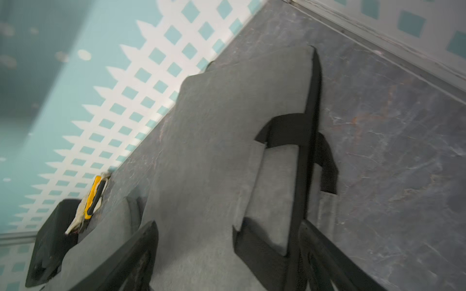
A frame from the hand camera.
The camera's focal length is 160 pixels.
Seen from the wrist camera, the handle strap at (254, 249) is offset from the fingertips by 1.2 inches right.
In gripper coordinates, the vertical delta from the gripper's pointing axis to the handle strap at (254, 249) is 4.3 inches down.
The camera is separated from the handle strap at (254, 249) by 7.8 inches.
